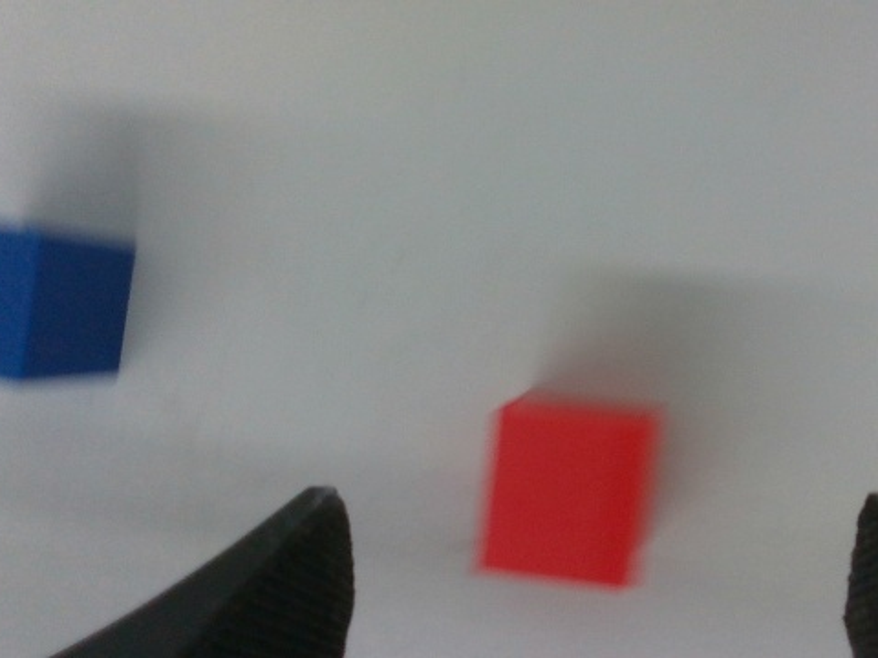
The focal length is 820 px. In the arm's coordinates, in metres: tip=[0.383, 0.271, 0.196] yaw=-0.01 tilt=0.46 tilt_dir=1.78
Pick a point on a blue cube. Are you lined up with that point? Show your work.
Blue cube: pixel (52, 276)
Spot straight below the gripper: (624, 487)
Offset right in the picture ≈ -0.193 m
Offset up in the picture ≈ 0.068 m
Picture right, in the arm's axes = (cos(yaw), sin(yaw)) = (cos(-0.01), sin(-0.01)) = (1.000, -0.010)
Picture up, in the arm's axes = (-sin(yaw), cos(yaw)) = (0.010, 1.000)
Move = offset right · picture right + offset up · picture up = -0.193 · (1.000, -0.010) + 0.068 · (0.010, 1.000) = (-0.192, 0.070) m
Target = tip + move = (0.383, 0.271) + (-0.192, 0.070) = (0.191, 0.341) m
Distance to move = √((-0.192)² + 0.070²) = 0.204 m
Lined up (within 0.02 m)? 0.204 ≥ 0.02, so no
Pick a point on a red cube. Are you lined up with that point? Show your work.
Red cube: pixel (577, 446)
Spot straight below the gripper: (624, 487)
Offset right in the picture ≈ -0.013 m
Offset up in the picture ≈ 0.012 m
Picture right, in the arm's axes = (cos(yaw), sin(yaw)) = (cos(-0.01), sin(-0.01)) = (1.000, -0.010)
Picture up, in the arm's axes = (-sin(yaw), cos(yaw)) = (0.010, 1.000)
Move = offset right · picture right + offset up · picture up = -0.013 · (1.000, -0.010) + 0.012 · (0.010, 1.000) = (-0.013, 0.012) m
Target = tip + move = (0.383, 0.271) + (-0.013, 0.012) = (0.370, 0.283) m
Distance to move = √((-0.013)² + 0.012²) = 0.018 m
Lined up (within 0.02 m)? 0.018 < 0.02, so yes
